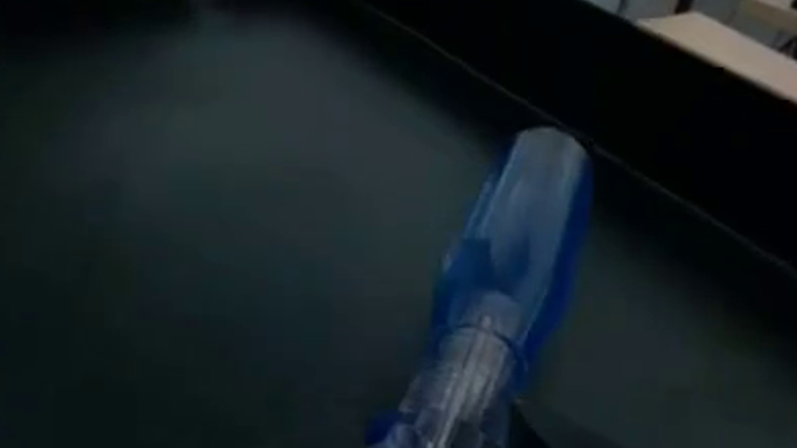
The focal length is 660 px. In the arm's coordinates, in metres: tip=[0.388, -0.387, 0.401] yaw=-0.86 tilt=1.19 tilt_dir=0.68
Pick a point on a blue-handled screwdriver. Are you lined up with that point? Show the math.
Blue-handled screwdriver: at (498, 314)
Where the gripper would land if lowered straight down: (432, 421)
Gap right in the picture ≈ 0.013 m
Gap up in the picture ≈ 0.023 m
Picture right, in the arm's axes = (cos(yaw), sin(yaw)) = (cos(-0.86), sin(-0.86)) = (0.652, -0.758)
Picture up, in the arm's axes = (-sin(yaw), cos(yaw)) = (0.758, 0.652)
Move = gap right × picture right + gap up × picture up = 0.013 × (0.652, -0.758) + 0.023 × (0.758, 0.652) = (0.026, 0.005) m
Target = tip + move = (0.388, -0.387) + (0.026, 0.005) = (0.414, -0.382) m
Length of the move = √(0.026² + 0.005²) = 0.026 m
Lined up (within 0.02 m)? 0.026 ≥ 0.02, so no
